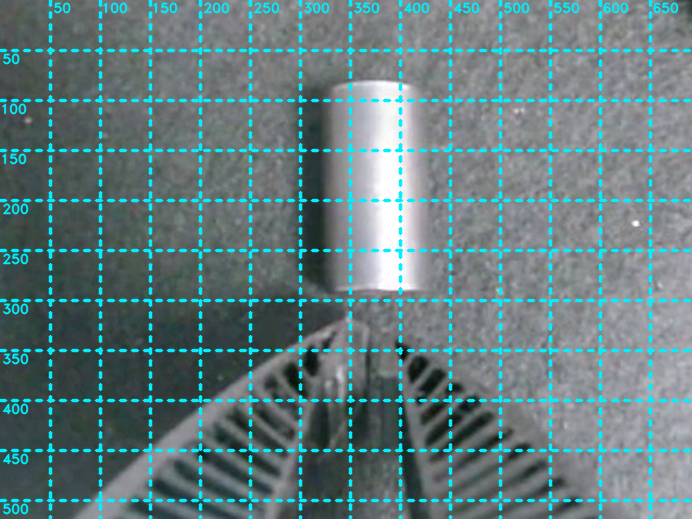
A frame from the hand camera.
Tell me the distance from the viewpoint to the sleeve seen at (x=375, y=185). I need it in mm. 132 millimeters.
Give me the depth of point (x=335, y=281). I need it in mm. 135 millimeters.
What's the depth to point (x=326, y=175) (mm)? 138 millimeters.
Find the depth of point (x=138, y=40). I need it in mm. 155 millimeters.
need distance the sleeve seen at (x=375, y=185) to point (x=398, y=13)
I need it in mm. 39 millimeters.
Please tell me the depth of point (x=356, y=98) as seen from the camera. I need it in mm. 133 millimeters.
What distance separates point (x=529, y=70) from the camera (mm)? 145 millimeters.
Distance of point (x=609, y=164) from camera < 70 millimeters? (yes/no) No.
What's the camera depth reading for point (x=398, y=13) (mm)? 149 millimeters.
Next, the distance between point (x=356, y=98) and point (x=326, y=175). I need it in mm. 14 millimeters.
